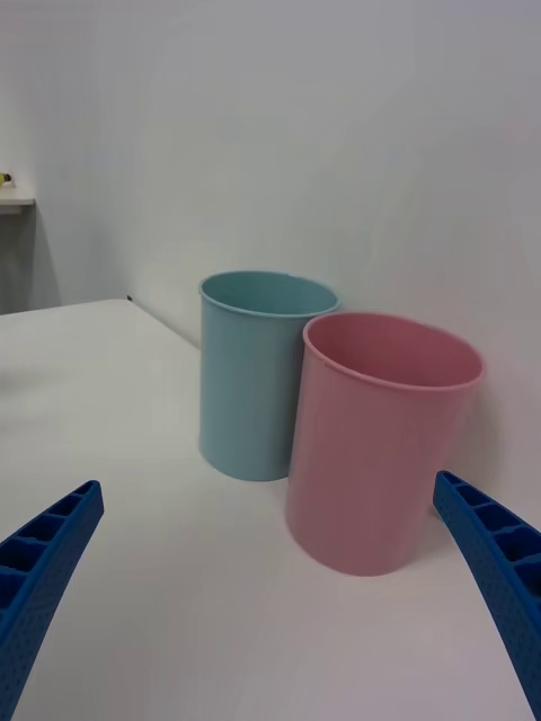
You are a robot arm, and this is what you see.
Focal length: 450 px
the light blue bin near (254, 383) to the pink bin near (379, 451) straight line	16.4 centimetres
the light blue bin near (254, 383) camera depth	48.1 centimetres
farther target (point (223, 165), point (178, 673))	Point (223, 165)
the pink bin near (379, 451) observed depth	36.8 centimetres
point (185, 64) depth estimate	69.4 centimetres
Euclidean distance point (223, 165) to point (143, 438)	42.8 centimetres
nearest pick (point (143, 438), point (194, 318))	Point (143, 438)
